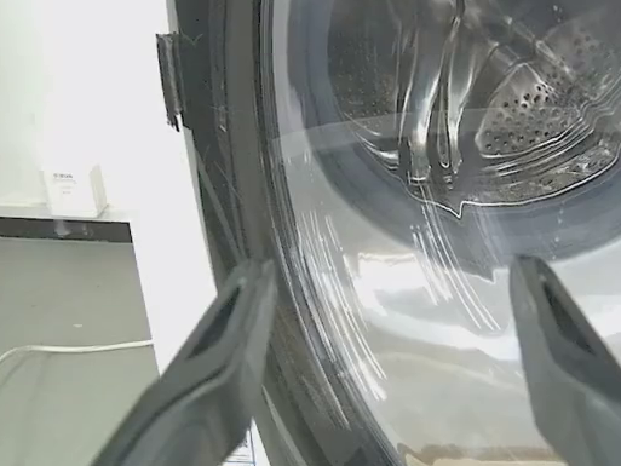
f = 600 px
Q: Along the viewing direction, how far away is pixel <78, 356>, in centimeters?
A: 90.7
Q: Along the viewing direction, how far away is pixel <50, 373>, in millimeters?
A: 879
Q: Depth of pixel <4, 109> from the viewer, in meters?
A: 1.100
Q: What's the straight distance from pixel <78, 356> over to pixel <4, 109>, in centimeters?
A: 47.6
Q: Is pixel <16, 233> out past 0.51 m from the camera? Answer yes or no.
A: yes
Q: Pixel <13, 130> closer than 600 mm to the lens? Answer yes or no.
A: no
